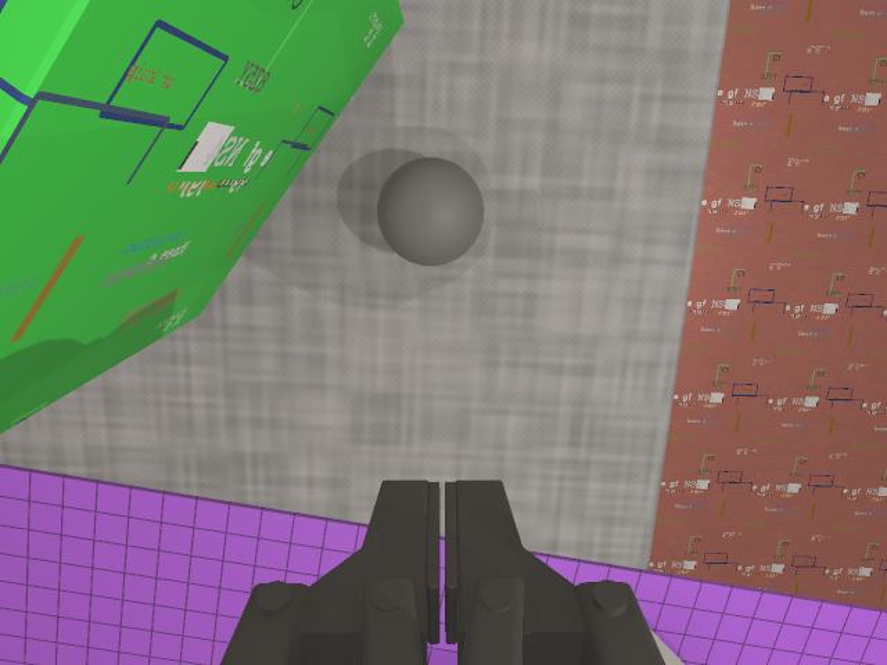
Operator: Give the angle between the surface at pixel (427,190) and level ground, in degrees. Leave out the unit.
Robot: 26
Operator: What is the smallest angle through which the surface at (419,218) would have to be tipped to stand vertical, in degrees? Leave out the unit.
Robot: 79
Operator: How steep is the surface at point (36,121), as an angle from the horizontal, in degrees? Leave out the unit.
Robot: 90
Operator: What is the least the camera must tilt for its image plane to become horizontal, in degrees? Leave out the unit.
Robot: 14
